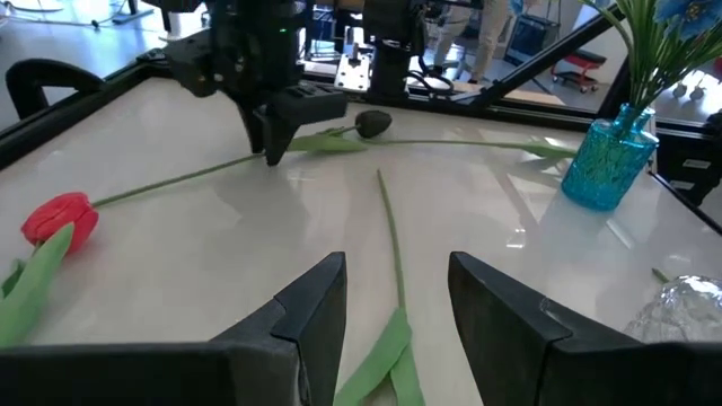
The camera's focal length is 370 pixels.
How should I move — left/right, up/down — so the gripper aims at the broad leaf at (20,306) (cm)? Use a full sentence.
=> The in-plane displacement between the gripper axis and the broad leaf at (20,306) amounts to 20.8 cm left and 6.9 cm down.
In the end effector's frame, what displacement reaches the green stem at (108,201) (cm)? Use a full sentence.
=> Using the gripper's own axes, the move from the fingertips to the green stem at (108,201) is 22.9 cm left, 4.6 cm down and 19.5 cm forward.
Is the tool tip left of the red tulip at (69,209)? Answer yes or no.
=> no
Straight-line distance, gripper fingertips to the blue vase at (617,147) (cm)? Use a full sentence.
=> Measured at the fingertips, my distance to the blue vase at (617,147) is 35.4 cm.
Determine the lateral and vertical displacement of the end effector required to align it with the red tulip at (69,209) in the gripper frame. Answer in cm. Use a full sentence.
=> The alignment correction needed for the red tulip at (69,209) in the end effector's frame is 21.5 cm left and 3.2 cm down.
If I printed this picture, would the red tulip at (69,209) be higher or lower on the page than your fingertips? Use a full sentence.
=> In the picture, the red tulip at (69,209) appears higher than the fingertips.
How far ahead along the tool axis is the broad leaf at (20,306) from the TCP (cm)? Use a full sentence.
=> The gripper's remaining advance to be level with the broad leaf at (20,306) is 7.9 cm.
